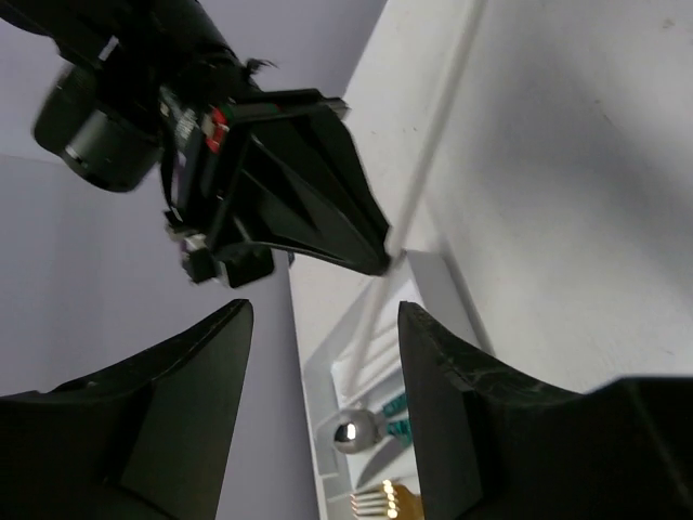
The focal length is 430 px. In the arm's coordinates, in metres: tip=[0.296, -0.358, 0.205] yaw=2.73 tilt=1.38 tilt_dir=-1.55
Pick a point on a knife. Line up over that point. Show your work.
Knife: pixel (395, 446)
Spot straight below the gripper: (653, 327)
Gap right in the picture: about -0.244 m
Gap up in the picture: about -0.102 m
Picture right, in the arm's axes = (cos(yaw), sin(yaw)) = (cos(2.73), sin(2.73)) = (-0.916, 0.400)
Picture up, in the arm's axes = (-sin(yaw), cos(yaw)) = (-0.400, -0.916)
Move = gap right * picture right + gap up * picture up = -0.244 * (-0.916, 0.400) + (-0.102) * (-0.400, -0.916) = (0.264, -0.004) m
New position = tip + move = (0.296, -0.358) + (0.264, -0.004) = (0.560, -0.362) m
Distance to move = sqrt(0.264^2 + (-0.004)^2) = 0.264 m
Lined up to begin with (within 0.02 m)? 0.264 >= 0.02, so no
